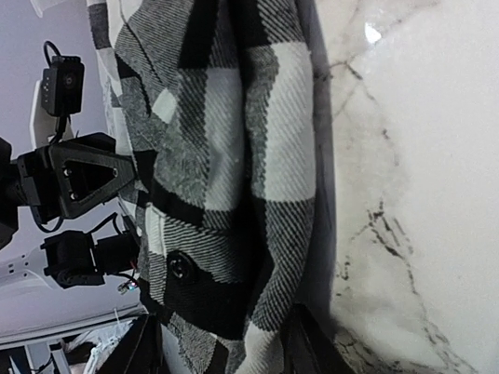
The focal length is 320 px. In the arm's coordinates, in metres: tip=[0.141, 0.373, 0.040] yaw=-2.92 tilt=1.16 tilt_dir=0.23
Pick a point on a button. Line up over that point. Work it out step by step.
Button: at (182, 265)
Spot straight below the gripper: (213, 327)
Error right in the image ≈ -0.014 m
Error up in the image ≈ 0.017 m
Image right, in the arm's axes = (cos(yaw), sin(yaw)) = (cos(-2.92), sin(-2.92)) = (-0.976, -0.220)
Image up, in the arm's axes = (-sin(yaw), cos(yaw)) = (0.220, -0.976)
Move = error right * image right + error up * image up = -0.014 * (-0.976, -0.220) + 0.017 * (0.220, -0.976) = (0.017, -0.014) m
Goal = tip + move = (0.141, 0.373) + (0.017, -0.014) = (0.158, 0.359) m
Distance to move = sqrt(0.017^2 + (-0.014)^2) = 0.022 m
Lined up already (within 0.02 m)? 0.022 >= 0.02, so no
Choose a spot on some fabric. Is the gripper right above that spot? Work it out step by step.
Fabric: at (204, 60)
Spot straight below the gripper: (213, 327)
Error right in the image ≈ -0.011 m
Error up in the image ≈ 0.077 m
Image right, in the arm's axes = (cos(yaw), sin(yaw)) = (cos(-2.92), sin(-2.92)) = (-0.976, -0.220)
Image up, in the arm's axes = (-sin(yaw), cos(yaw)) = (0.220, -0.976)
Move = error right * image right + error up * image up = -0.011 * (-0.976, -0.220) + 0.077 * (0.220, -0.976) = (0.028, -0.073) m
Goal = tip + move = (0.141, 0.373) + (0.028, -0.073) = (0.169, 0.300) m
Distance to move = sqrt(0.028^2 + (-0.073)^2) = 0.078 m
Lined up (within 0.02 m)? 0.078 >= 0.02, so no
